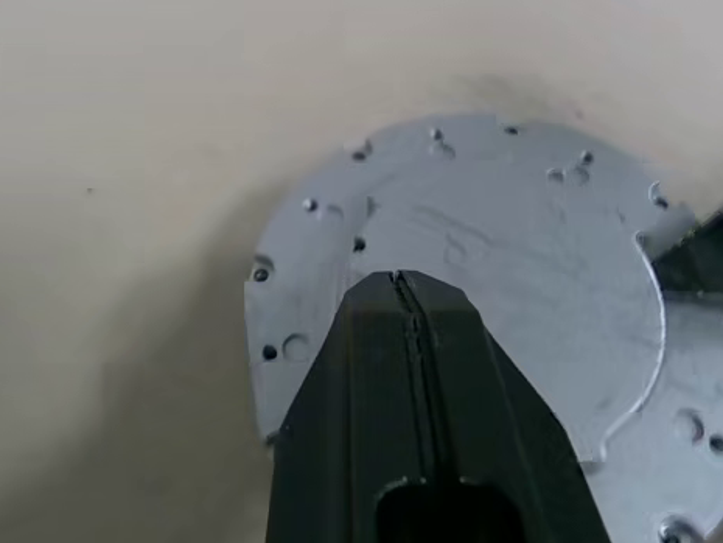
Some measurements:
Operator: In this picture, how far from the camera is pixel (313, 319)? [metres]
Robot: ~0.113 m
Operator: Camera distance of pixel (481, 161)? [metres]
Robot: ~0.135 m
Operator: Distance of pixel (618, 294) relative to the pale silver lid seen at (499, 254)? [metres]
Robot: ~0.023 m
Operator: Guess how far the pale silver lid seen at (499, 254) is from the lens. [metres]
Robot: ~0.121 m
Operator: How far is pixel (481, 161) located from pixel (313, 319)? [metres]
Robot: ~0.053 m
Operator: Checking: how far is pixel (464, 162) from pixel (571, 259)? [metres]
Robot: ~0.031 m
